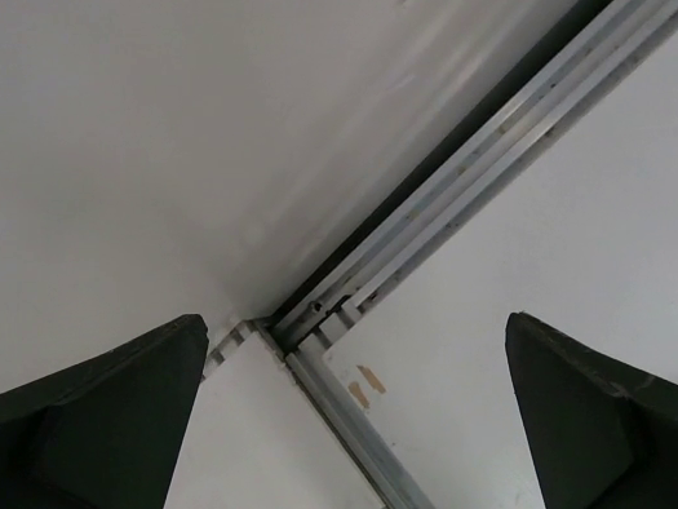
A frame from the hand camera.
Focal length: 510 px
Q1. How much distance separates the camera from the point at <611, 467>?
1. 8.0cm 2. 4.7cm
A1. 1

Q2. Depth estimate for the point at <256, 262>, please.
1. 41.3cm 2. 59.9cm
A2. 1

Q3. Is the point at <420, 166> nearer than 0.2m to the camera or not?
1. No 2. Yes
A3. 1

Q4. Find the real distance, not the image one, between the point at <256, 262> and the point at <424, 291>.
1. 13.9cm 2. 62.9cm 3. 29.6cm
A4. 1

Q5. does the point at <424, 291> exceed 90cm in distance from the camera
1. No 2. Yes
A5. 1

